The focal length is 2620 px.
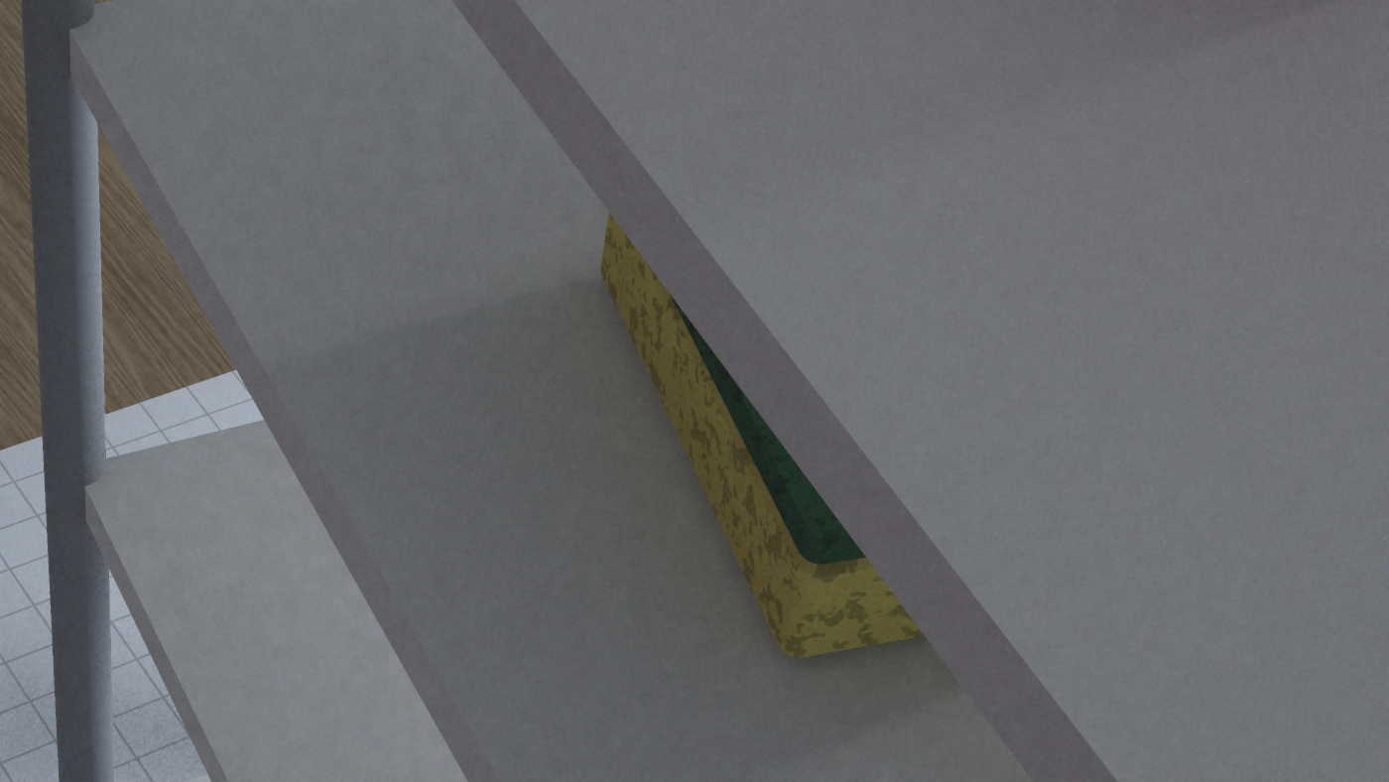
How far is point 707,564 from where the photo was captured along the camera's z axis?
460 millimetres

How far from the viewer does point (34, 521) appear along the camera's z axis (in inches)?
39.96

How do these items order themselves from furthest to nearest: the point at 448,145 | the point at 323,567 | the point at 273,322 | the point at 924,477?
the point at 323,567 > the point at 448,145 > the point at 273,322 > the point at 924,477

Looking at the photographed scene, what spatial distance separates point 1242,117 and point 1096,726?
113 millimetres

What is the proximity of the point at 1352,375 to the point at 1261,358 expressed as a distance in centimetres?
1.1

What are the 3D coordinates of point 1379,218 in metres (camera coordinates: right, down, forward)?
(0.087, -0.022, 0.331)

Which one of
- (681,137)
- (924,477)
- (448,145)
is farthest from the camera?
(448,145)

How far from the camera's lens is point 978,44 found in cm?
34.8

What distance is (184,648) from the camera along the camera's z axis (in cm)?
60.7

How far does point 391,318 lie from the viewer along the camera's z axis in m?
0.50

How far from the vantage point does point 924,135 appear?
33.1 centimetres

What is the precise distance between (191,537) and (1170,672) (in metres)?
0.40

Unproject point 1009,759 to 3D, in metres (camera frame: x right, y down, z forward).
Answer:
(0.052, 0.061, 0.435)

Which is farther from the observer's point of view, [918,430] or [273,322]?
[273,322]

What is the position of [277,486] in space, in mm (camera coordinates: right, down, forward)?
(-104, 24, 650)

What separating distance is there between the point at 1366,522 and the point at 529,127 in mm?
289

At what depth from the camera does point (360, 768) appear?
0.59 metres

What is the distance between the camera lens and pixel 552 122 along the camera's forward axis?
34.0 cm

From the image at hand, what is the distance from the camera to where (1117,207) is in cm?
32.5

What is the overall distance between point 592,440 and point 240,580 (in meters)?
0.17

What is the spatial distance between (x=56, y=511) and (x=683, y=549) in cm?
24.2

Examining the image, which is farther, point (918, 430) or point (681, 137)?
point (681, 137)

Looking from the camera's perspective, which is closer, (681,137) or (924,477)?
(924,477)
